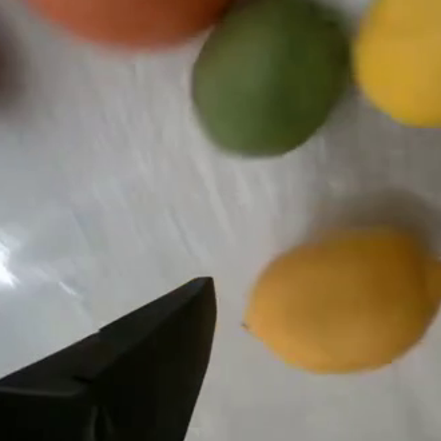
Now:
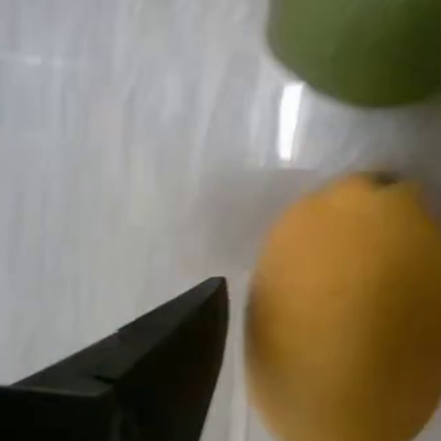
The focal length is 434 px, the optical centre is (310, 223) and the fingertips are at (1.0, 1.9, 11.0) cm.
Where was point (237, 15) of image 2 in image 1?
[195, 134]
